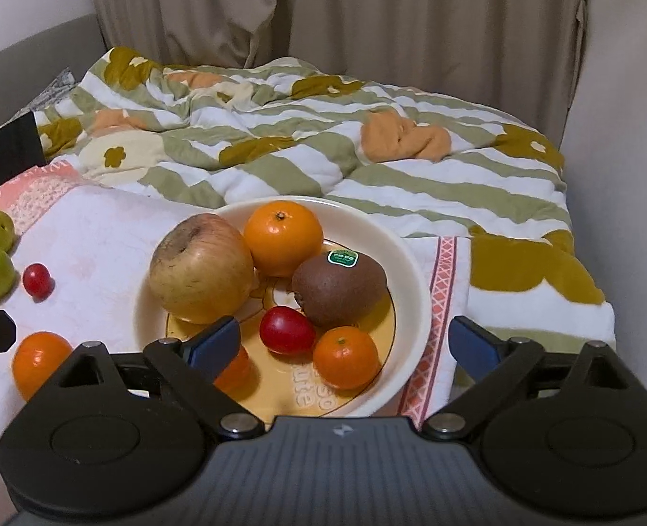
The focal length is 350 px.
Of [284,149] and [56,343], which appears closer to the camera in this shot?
[56,343]

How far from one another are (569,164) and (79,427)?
4.019ft

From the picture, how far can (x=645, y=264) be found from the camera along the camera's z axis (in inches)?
18.42

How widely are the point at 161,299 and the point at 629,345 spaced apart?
74.9 centimetres

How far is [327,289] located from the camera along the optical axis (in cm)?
21.6

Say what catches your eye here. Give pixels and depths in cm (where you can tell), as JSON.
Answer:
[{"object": "cream bowl", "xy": [412, 276], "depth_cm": 23.2}, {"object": "cherry tomato", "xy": [36, 279]}, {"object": "small mandarin", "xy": [346, 357], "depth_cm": 18.9}, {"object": "large apple", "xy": [201, 271], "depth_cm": 19.6}, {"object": "kiwi", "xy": [339, 286], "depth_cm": 21.6}, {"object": "red tomato", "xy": [286, 330], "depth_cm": 21.0}]

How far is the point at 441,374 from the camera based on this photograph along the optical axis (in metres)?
0.203

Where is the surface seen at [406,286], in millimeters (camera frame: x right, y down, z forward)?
(56, 16, 235)

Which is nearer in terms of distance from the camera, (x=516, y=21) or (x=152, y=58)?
(x=516, y=21)

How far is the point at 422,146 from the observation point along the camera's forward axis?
75.9 cm

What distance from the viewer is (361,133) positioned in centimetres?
73.7

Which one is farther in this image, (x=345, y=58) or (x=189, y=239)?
(x=345, y=58)

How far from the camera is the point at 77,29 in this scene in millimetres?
1101

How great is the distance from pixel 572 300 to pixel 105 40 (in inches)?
81.23

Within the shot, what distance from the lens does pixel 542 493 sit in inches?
1.43

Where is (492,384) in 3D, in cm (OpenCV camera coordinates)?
(3.7, 2.8, 7.0)

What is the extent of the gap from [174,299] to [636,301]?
75.0cm

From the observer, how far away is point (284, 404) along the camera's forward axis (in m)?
0.198
